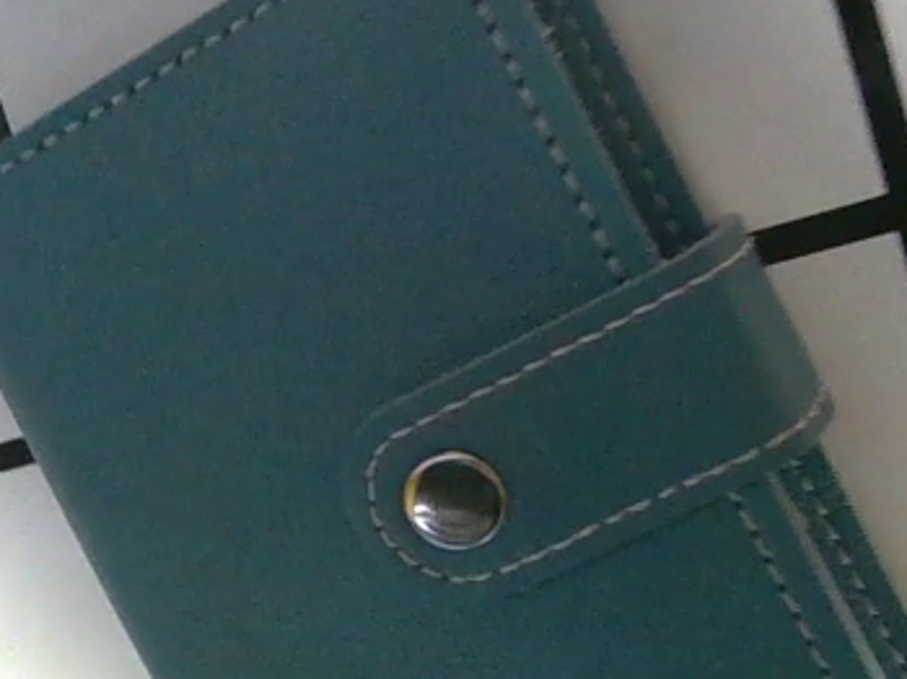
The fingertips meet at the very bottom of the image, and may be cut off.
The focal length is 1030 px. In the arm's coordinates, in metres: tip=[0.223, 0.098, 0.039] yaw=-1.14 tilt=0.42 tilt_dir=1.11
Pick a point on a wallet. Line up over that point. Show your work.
Wallet: pixel (366, 428)
Going straight down, the gripper lands at: (470, 603)
Error right in the image ≈ -0.010 m
Error up in the image ≈ 0.019 m
Image right, in the arm's axes = (cos(yaw), sin(yaw)) = (cos(-1.14), sin(-1.14)) = (0.418, -0.909)
Image up, in the arm's axes = (-sin(yaw), cos(yaw)) = (0.909, 0.418)
Move = error right × image right + error up × image up = -0.010 × (0.418, -0.909) + 0.019 × (0.909, 0.418) = (0.013, 0.017) m
New position = tip + move = (0.223, 0.098) + (0.013, 0.017) = (0.236, 0.115) m
Distance to move = √(0.013² + 0.017²) = 0.021 m
Lined up before moving (within 0.02 m)? 0.021 ≥ 0.02, so no
